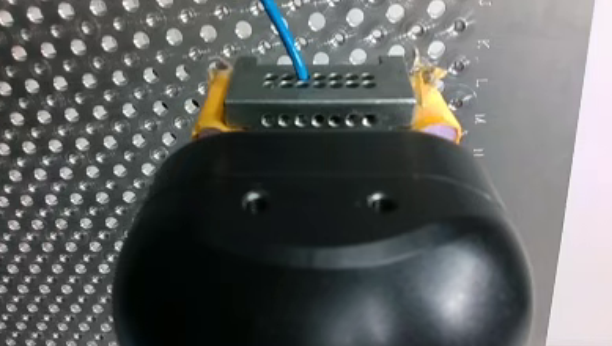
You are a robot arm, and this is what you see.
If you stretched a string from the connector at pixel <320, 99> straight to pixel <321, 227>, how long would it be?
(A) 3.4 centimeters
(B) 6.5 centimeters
B
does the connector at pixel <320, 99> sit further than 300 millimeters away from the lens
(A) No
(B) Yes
A
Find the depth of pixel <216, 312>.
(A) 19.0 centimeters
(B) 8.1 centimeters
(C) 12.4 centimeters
B
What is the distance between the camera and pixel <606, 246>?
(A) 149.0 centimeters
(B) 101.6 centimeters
B
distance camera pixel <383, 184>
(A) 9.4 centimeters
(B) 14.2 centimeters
A
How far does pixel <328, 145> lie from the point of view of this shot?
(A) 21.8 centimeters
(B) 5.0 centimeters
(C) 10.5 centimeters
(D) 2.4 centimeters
C
